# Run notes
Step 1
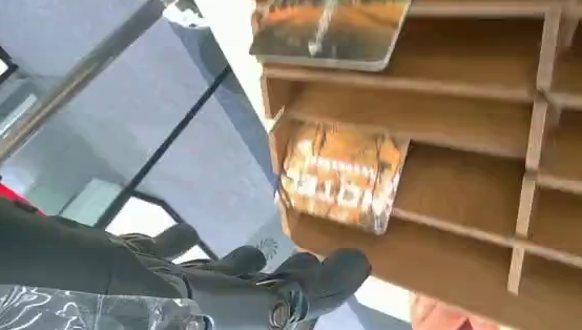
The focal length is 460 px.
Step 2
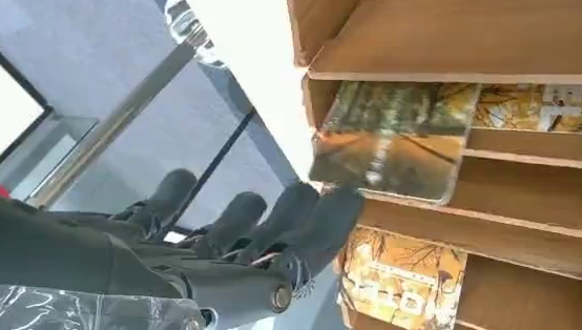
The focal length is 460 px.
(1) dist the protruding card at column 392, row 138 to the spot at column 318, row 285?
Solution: The distance is about 1.297 metres.
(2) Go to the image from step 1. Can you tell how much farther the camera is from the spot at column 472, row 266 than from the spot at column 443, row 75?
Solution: About 0.033 metres.
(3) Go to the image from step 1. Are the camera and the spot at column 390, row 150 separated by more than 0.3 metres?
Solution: No
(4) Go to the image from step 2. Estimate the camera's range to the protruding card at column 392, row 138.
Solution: About 0.163 metres from the camera.
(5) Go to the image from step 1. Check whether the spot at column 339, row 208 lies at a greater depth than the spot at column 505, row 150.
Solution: Yes
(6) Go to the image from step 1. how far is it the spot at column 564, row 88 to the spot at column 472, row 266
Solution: About 0.080 metres apart.
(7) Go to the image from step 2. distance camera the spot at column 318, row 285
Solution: I'd estimate 1.404 metres.
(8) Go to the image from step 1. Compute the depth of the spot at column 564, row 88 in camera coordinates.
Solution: About 0.134 metres.
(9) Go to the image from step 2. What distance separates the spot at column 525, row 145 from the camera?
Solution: Estimated at 0.146 metres.
